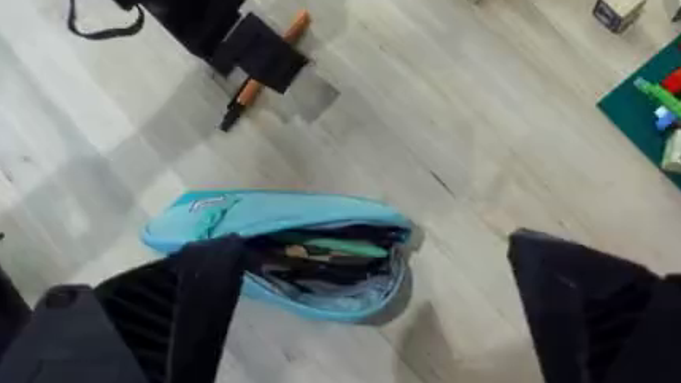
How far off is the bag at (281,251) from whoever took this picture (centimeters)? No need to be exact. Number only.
48

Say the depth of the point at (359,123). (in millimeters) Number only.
559

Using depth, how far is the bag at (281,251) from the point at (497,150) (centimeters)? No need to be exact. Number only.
21

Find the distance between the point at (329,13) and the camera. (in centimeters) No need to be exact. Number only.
59

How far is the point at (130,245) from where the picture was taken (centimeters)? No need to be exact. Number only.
59

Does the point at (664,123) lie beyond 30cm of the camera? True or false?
true

